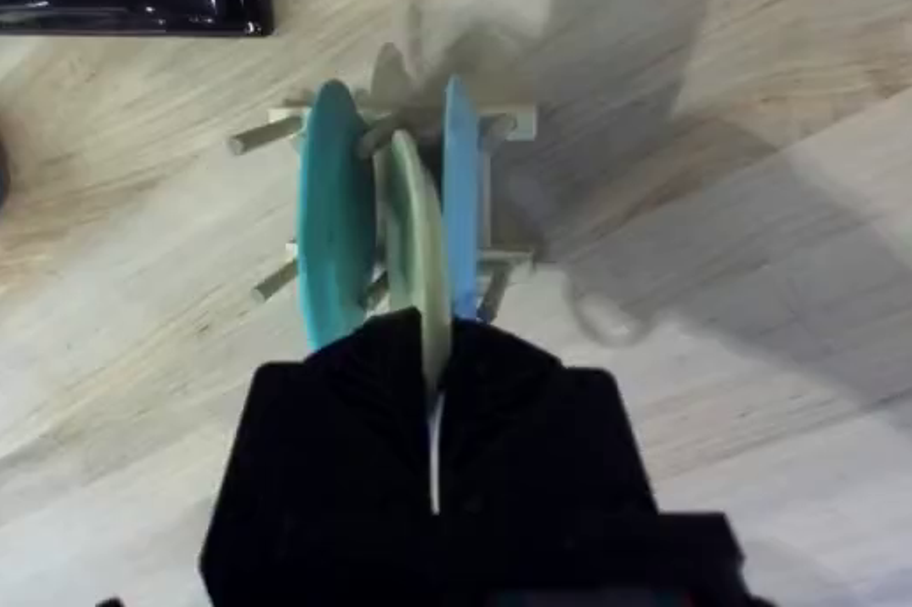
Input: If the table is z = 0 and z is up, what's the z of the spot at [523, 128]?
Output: 1.7 cm
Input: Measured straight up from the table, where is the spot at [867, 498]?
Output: 0.0 cm
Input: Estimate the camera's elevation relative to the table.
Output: 30.2 cm
